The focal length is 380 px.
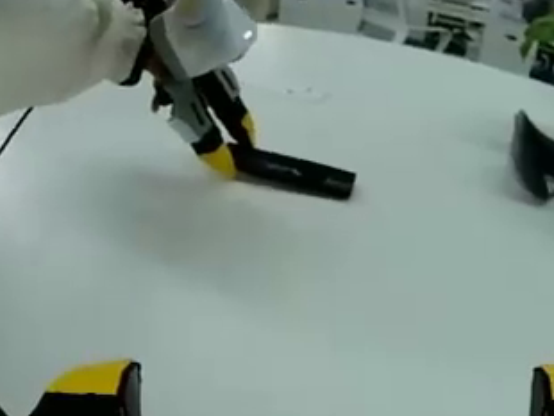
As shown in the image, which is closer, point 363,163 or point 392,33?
point 363,163

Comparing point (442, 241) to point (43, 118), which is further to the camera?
point (43, 118)

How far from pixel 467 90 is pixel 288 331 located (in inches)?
26.21

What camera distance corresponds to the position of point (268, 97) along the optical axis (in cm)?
59.8

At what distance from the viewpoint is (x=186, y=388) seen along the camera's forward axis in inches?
8.57

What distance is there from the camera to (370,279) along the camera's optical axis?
292 millimetres

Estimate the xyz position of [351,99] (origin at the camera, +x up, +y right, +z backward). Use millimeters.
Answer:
(183, 122, -605)

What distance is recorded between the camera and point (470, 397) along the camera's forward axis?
7.93 inches

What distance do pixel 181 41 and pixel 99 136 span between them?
277 millimetres

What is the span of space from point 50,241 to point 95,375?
0.927ft

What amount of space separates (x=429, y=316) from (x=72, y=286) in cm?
28.6

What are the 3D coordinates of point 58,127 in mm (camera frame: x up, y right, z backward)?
(120, -353, -519)

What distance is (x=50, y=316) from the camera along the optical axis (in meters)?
0.253

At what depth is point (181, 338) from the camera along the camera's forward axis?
248 mm

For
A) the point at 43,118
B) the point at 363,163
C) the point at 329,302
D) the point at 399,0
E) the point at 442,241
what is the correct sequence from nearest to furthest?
the point at 329,302 < the point at 442,241 < the point at 363,163 < the point at 43,118 < the point at 399,0

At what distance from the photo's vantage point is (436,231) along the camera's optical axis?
13.23 inches

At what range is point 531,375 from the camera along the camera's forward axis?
20.5 cm
